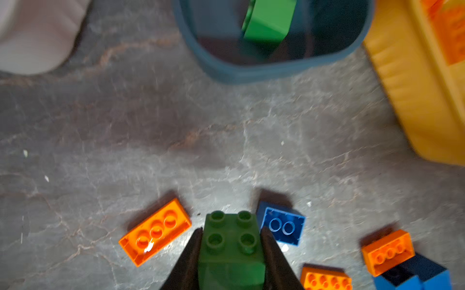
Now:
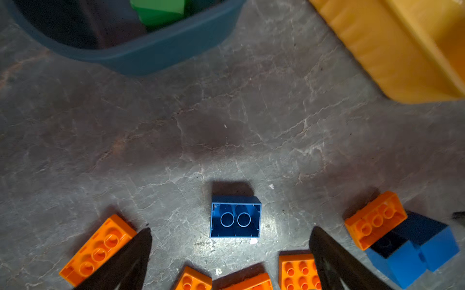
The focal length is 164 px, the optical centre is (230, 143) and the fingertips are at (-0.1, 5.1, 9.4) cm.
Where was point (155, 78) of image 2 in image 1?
[234, 88]
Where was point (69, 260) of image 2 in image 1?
[128, 232]
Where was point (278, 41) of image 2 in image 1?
[338, 83]
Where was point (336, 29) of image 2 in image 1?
[387, 86]
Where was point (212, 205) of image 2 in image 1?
[264, 209]
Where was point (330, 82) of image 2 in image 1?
[372, 127]
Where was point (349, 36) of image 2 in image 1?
[397, 95]
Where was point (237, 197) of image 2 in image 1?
[283, 207]
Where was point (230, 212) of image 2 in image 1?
[279, 219]
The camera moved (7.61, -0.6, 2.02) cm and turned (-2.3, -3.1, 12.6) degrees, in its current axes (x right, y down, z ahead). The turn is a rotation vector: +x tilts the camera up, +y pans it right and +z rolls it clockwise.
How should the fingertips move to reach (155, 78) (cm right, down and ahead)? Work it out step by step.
Same point in image 1: (234, 88)
Lens distortion: small
Without the rotation = (234, 88) rotated by (2.3, 3.1, -12.6) degrees = (230, 80)
Parallax in x = 230 - 155 = 75 px
Pixels from centre = 230 - 230 = 0 px
Depth = (focal length * move right - pixels from centre * move ahead) / parallax = (164 * 7.61 - 0 * 2.02) / 75 = (1248.04 - 0) / 75 = 1248.04 / 75 = 16.6 cm
Right of the camera: about -7.7 cm
Down from the camera: about -6.2 cm
Offset = (right, down, depth) - fingertips = (-7.7, -6.2, 16.6) - (-0.1, 5.1, 9.4) = (-7.6, -11.3, 7.2) cm
Between the fingers? no
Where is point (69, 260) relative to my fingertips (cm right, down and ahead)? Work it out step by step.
Same point in image 1: (128, 232)
Lens distortion: small
Without the rotation = (128, 232) rotated by (2.3, 3.1, -12.6) degrees = (162, 239)
Parallax in x = 162 - 69 = 93 px
Pixels from centre = 162 - 230 = -68 px
Depth = (focal length * move right - pixels from centre * move ahead) / parallax = (164 * 7.61 - (-68) * 2.02) / 93 = (1248.04 - (-137.36)) / 93 = 1385.4 / 93 = 14.9 cm
Right of the camera: about -14.7 cm
Down from the camera: about 10.0 cm
Offset = (right, down, depth) - fingertips = (-14.7, 10.0, 14.9) - (-0.1, 5.1, 9.4) = (-14.6, 4.9, 5.5) cm
Between the fingers? no
